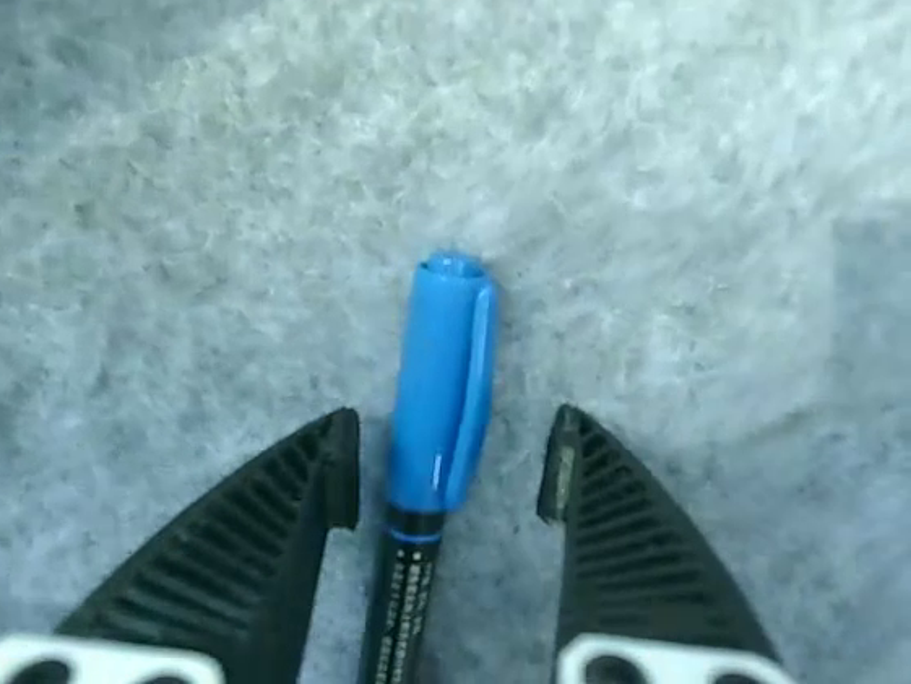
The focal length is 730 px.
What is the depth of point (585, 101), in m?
0.110
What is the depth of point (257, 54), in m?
0.115
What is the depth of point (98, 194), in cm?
12.3
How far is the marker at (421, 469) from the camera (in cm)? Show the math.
Actual span ≈ 1.4 cm
Endpoints: (388, 465), (471, 476)
Span in pixels = √((471 - 388)² + (476 - 465)²) = 84 px
Distance from the camera = focal length × actual span / span in pixels = 730 × 1.4 / 84 = 12.2 cm
